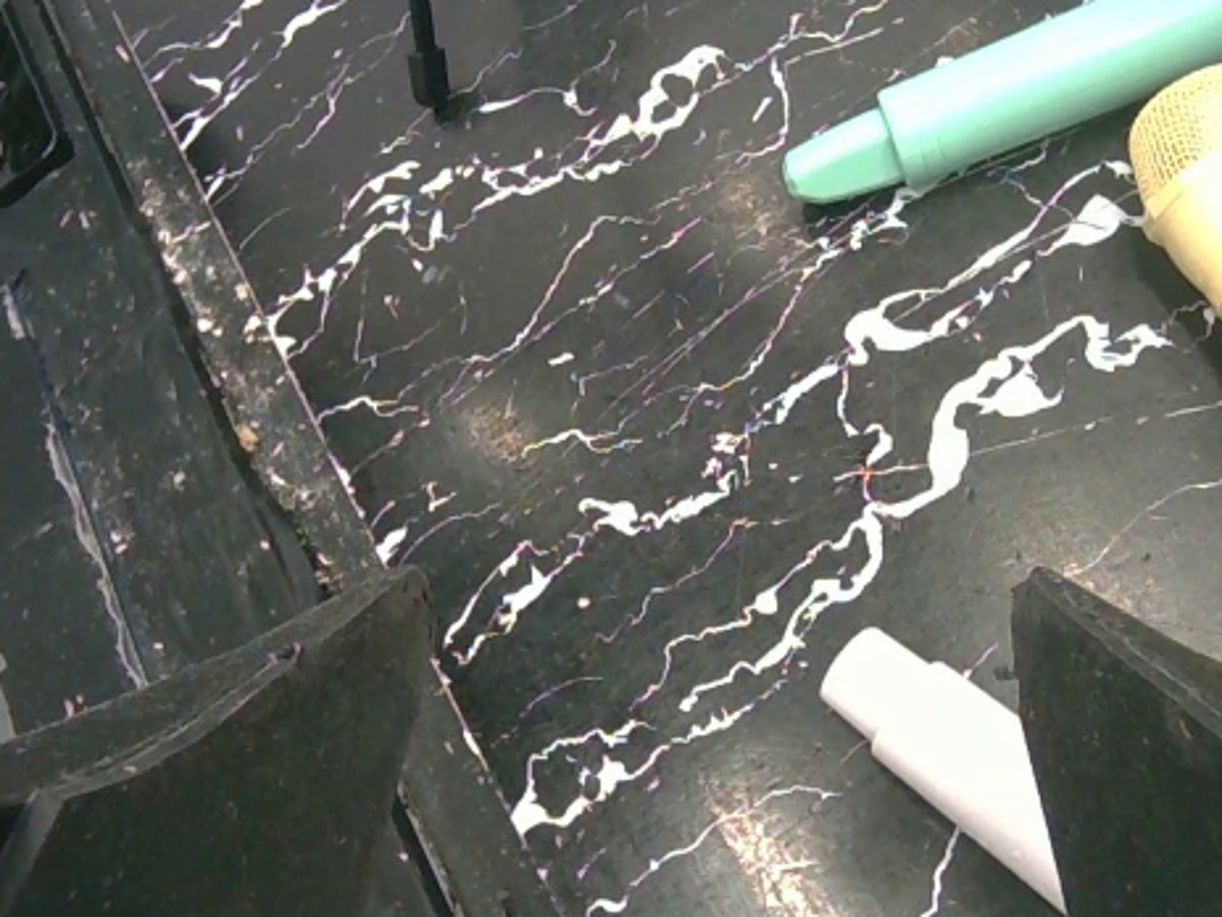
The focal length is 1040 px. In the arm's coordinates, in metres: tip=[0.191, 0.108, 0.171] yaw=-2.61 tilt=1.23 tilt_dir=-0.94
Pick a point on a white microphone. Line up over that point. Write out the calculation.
White microphone: pixel (944, 747)
Where the gripper would land: (858, 705)
Error right in the image ≈ 0.023 m
Error up in the image ≈ -0.011 m
Image right, in the arm's axes = (cos(yaw), sin(yaw)) = (cos(-2.61), sin(-2.61)) = (-0.862, -0.507)
Image up, in the arm's axes = (-sin(yaw), cos(yaw)) = (0.507, -0.862)
Move = error right × image right + error up × image up = 0.023 × (-0.862, -0.507) + (-0.011) × (0.507, -0.862) = (-0.025, -0.002) m
Target = tip + move = (0.191, 0.108) + (-0.025, -0.002) = (0.166, 0.106) m
Distance to move = √((-0.025)² + (-0.002)²) = 0.025 m
Lined up before moving (within 0.02 m)? 0.025 ≥ 0.02, so no
